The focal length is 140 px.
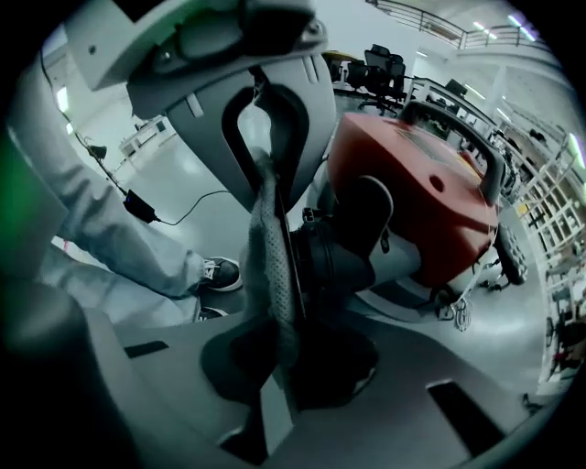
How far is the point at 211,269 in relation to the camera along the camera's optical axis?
389mm

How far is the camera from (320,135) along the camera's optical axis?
6.6 centimetres

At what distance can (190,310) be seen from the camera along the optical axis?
0.31m

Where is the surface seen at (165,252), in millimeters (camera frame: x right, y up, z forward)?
(-371, -56, 312)

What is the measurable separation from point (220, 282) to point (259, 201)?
417mm

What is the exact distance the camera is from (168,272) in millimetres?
288

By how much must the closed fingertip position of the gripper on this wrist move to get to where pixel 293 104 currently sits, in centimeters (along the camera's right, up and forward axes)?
(0.7, 12.0, -5.0)

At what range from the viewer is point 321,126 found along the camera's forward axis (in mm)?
63

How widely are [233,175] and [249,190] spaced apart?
1.2 cm

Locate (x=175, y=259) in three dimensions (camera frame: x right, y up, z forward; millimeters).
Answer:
(-342, -77, 324)

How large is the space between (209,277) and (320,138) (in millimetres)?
457

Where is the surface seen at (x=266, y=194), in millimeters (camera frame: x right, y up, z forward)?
(-15, 21, 74)

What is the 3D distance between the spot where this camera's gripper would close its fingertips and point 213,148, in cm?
11.1

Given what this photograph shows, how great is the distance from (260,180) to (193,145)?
40 mm

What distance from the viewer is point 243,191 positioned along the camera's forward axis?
0.07 m

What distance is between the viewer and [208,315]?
13.29 inches

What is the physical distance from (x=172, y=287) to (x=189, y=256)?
0.343ft

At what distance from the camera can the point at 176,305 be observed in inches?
11.55

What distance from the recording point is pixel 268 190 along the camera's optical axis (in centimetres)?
7.5

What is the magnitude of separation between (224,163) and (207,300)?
1.652 ft
